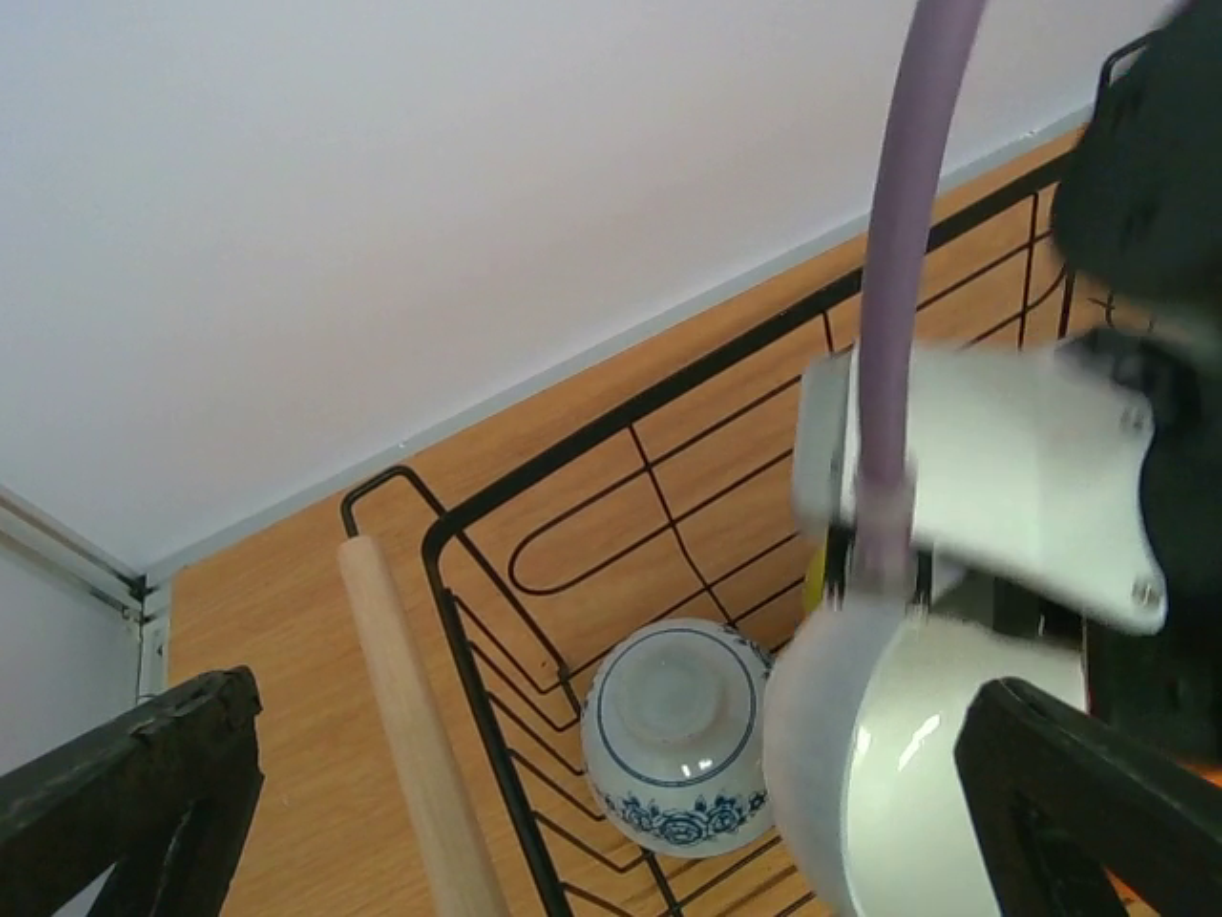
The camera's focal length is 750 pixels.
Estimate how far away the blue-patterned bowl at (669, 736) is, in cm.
34.5
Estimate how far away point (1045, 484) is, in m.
0.166
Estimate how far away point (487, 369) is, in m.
0.625
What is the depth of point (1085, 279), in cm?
10.0
